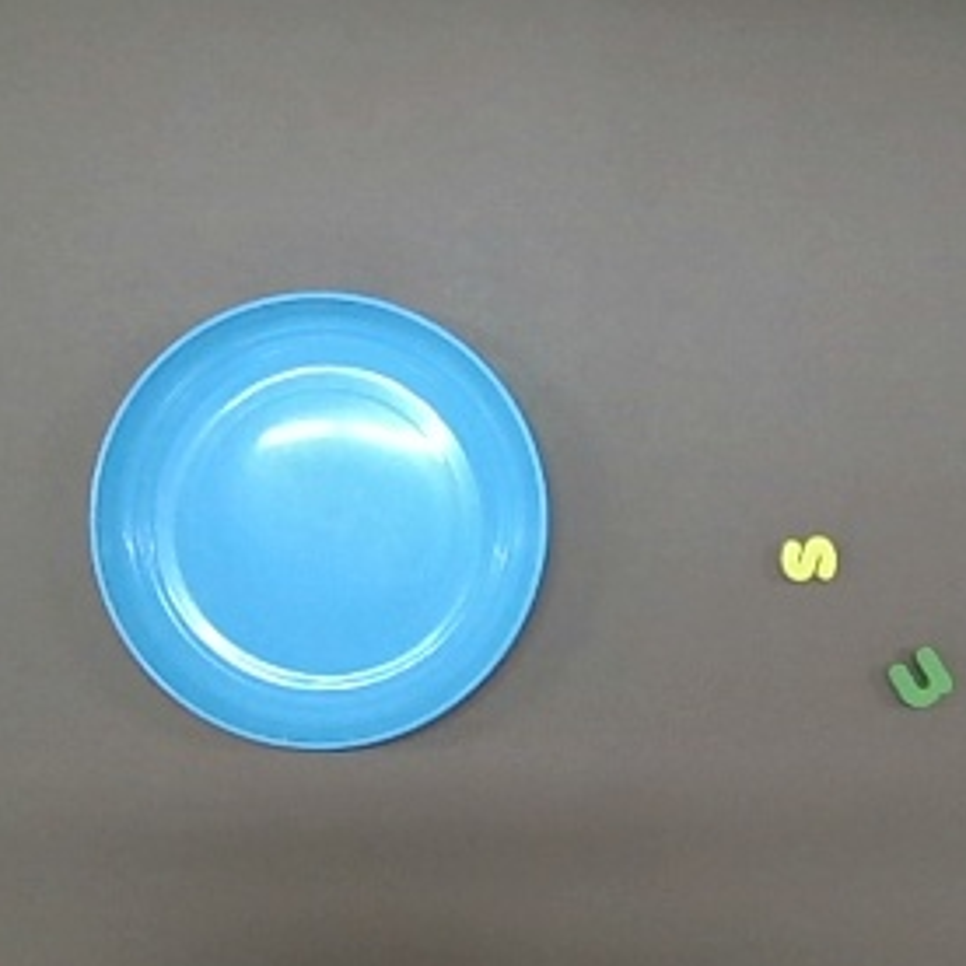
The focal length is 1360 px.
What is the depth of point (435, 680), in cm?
59.5
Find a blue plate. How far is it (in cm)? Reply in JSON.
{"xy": [320, 495], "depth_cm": 60.3}
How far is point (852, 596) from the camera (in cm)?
61.4
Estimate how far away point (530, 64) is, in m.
0.61
